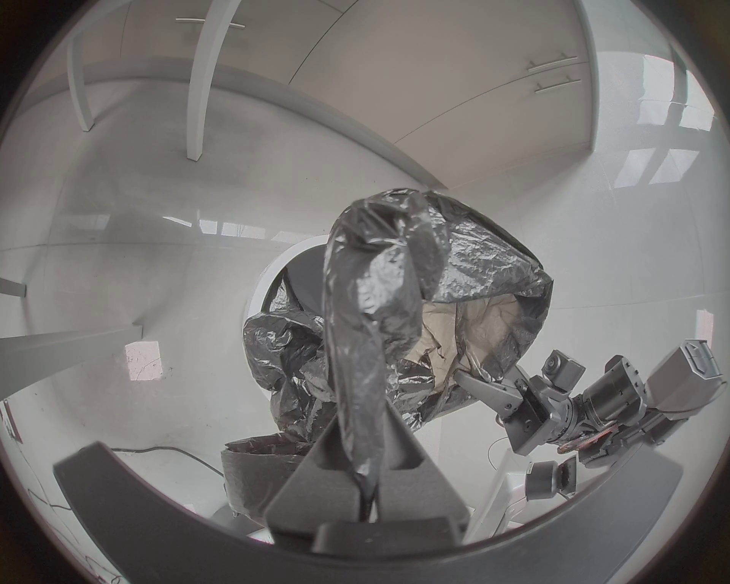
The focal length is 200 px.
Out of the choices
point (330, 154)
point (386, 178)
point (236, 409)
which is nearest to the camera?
point (236, 409)

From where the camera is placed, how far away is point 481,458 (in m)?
0.74

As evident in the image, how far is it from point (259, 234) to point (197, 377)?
0.32 metres

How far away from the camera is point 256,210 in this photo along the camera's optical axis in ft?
1.27

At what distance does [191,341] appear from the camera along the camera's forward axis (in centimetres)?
28.2

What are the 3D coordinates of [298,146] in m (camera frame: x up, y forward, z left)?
(0.412, 0.461, 0.189)

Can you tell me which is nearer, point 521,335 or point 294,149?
point 521,335

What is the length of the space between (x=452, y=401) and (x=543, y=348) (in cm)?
74.3

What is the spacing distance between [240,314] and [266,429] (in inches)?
10.31

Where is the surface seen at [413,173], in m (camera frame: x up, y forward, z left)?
(0.555, 0.821, -0.222)

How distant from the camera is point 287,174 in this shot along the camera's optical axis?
439mm

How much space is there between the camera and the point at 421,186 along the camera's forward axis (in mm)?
895

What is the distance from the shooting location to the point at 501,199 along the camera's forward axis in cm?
67.2

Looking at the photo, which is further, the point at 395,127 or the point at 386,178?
the point at 386,178

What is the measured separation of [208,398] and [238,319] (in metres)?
0.17

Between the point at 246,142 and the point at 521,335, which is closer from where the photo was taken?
the point at 521,335

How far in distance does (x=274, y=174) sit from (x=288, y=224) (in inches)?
5.48

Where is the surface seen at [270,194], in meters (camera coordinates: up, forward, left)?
(0.231, 0.410, 0.225)

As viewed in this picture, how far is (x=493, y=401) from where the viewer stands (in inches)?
5.92

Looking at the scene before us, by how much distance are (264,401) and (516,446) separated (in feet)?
1.44

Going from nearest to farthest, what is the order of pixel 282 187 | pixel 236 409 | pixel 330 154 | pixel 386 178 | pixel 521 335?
pixel 521 335
pixel 236 409
pixel 282 187
pixel 330 154
pixel 386 178

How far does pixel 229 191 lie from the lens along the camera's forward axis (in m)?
0.34

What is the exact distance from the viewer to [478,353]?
0.521 ft
